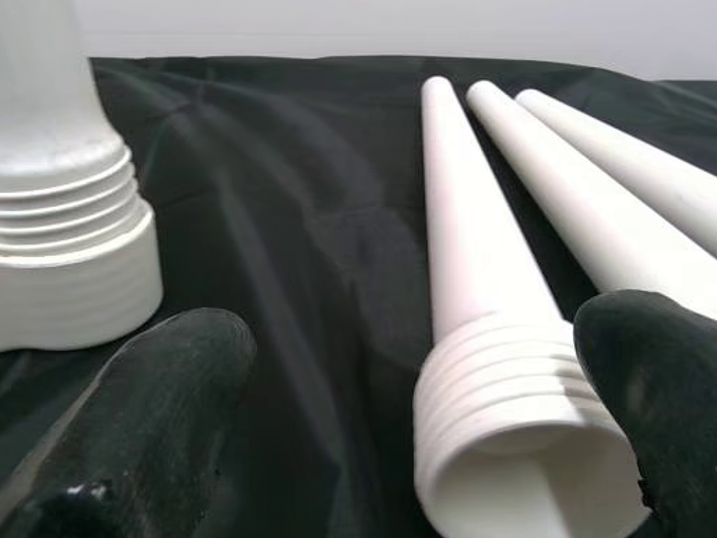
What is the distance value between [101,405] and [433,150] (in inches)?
9.13

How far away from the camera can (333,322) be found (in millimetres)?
217

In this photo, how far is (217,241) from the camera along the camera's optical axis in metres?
0.262

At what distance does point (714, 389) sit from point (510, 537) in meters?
0.067

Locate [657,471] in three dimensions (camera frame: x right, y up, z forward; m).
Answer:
(0.040, -0.027, 0.075)

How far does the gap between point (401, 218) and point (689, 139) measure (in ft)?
0.791

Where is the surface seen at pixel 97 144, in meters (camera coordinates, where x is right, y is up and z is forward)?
(-0.085, 0.041, 0.185)

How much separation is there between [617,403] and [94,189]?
167 millimetres

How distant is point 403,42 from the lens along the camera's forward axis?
1.838 ft

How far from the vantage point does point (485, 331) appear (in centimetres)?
12.3

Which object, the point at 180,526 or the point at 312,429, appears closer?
the point at 180,526

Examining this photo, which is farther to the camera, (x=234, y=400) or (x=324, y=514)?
(x=324, y=514)

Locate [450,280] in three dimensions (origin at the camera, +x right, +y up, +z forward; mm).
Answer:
(27, -3, 166)

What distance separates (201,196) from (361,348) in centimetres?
14.1

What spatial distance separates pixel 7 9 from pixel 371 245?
16.1cm

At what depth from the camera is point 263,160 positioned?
342 mm

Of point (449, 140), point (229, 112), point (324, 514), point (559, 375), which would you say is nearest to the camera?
point (559, 375)

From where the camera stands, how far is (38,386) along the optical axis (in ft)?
0.627

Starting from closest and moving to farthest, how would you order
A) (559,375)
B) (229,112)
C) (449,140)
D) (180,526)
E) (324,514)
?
(180,526), (559,375), (324,514), (449,140), (229,112)

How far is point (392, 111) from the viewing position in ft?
1.407

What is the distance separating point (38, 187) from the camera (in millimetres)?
176

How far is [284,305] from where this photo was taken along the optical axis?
225 millimetres

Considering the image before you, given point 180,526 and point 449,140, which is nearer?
point 180,526
